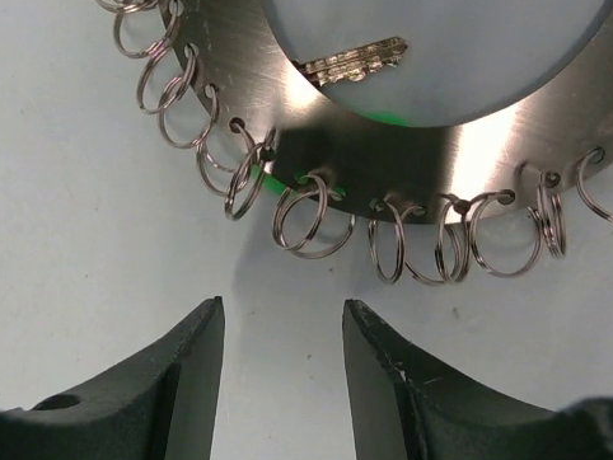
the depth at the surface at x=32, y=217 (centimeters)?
about 18 cm
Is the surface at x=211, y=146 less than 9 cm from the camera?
no
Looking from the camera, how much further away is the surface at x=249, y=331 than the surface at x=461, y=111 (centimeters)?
about 4 cm
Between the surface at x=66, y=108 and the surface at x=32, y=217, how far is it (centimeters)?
about 4 cm
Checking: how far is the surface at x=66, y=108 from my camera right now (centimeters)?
about 16 cm
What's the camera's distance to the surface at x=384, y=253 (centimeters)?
about 16 cm
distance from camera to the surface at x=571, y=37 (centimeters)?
about 13 cm
